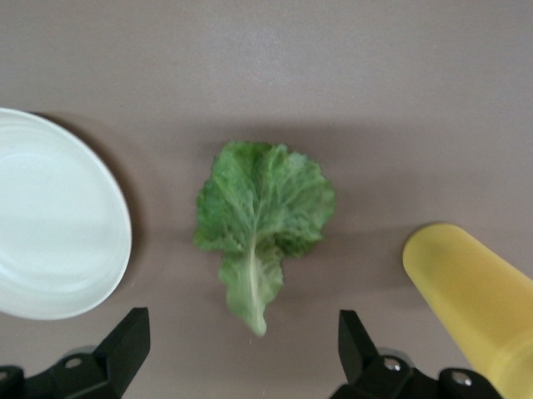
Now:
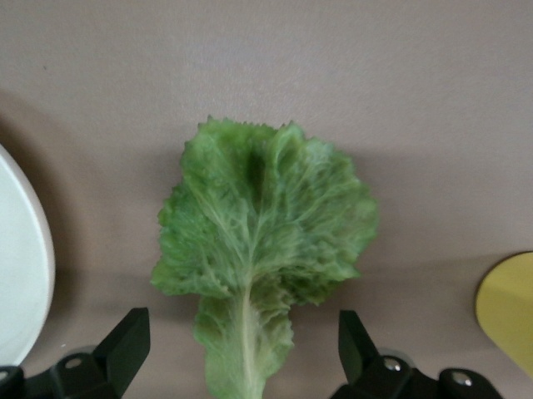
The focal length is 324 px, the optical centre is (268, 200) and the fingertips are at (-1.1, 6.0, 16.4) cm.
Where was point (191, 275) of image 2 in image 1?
[217, 238]
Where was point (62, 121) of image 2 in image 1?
[132, 138]
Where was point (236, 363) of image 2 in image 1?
[247, 293]
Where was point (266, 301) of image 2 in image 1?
[265, 254]
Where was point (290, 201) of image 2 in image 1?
[279, 191]
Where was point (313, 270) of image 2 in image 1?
[295, 235]
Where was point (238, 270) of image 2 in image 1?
[247, 234]
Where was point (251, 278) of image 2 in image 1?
[255, 240]
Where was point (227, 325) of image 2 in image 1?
[241, 269]
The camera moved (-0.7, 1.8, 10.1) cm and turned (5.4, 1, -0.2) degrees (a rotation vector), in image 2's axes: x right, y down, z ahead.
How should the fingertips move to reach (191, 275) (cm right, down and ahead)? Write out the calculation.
Same point in image 1: (217, 238)
Lens distortion: small
Without the rotation = (217, 238) rotated by (-5.4, -1, 0.2) degrees = (210, 269)
Parallax in x = 210 - 191 = 19 px
Pixels from centre = 210 - 268 = -58 px
Depth = (focal length × move right - pixels from centre × move ahead) / parallax = (324 × (-0.7) - (-58) × 10.1) / 19 = (-226.8 - (-585.8)) / 19 = 359 / 19 = 18.9 cm
Right of the camera = (x - centre x) × depth / focal length = (191 - 268) × 18.9 / 324 = -4.5 cm
Down from the camera = (y - centre y) × depth / focal length = (275 - 200) × 18.9 / 324 = 4.4 cm
From the fingertips = (right, down, depth) - fingertips = (-4.5, 4.4, 18.9) - (-1.1, 6.0, 16.4) = (-3.4, -1.6, 2.5) cm
Between the fingers? no
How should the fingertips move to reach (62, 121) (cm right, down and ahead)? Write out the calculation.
Same point in image 1: (132, 138)
Lens distortion: small
Without the rotation = (132, 138) rotated by (-5.4, -1, 0.2) degrees = (127, 168)
Parallax in x = 127 - 62 = 65 px
Pixels from centre = 127 - 268 = -141 px
Depth = (focal length × move right - pixels from centre × move ahead) / parallax = (324 × (-0.7) - (-141) × 10.1) / 65 = (-226.8 - (-1424.1)) / 65 = 1197.3 / 65 = 18.4 cm
Right of the camera ≈ -11.9 cm
Down from the camera ≈ -4.5 cm
From the fingertips = (right, down, depth) - fingertips = (-11.9, -4.5, 18.4) - (-1.1, 6.0, 16.4) = (-10.8, -10.5, 2.0) cm
Between the fingers? no
